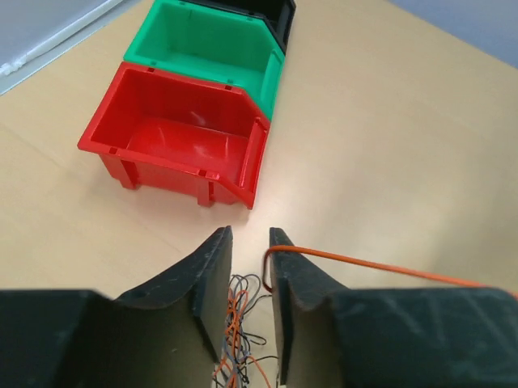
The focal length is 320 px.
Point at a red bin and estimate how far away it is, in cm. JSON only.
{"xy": [164, 129], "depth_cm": 40.9}
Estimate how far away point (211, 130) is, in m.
0.418
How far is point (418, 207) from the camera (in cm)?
41.2
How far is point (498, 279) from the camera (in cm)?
38.4
